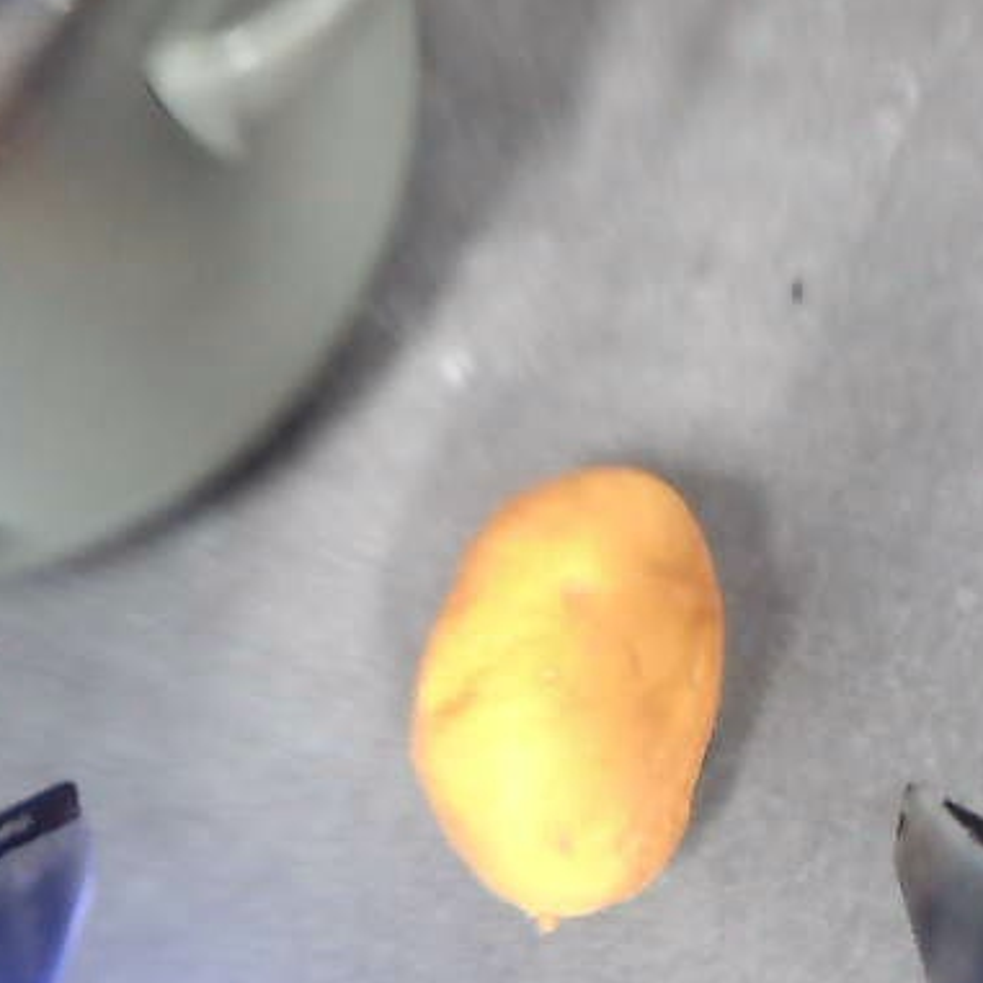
how far sideways is the potato located at [571, 682] from the tool tip
In centimetres, please.
=> Just about 1.5 cm right.
distance camera the potato located at [571, 682]
In centimetres, please.
=> 22.5 cm from the camera.
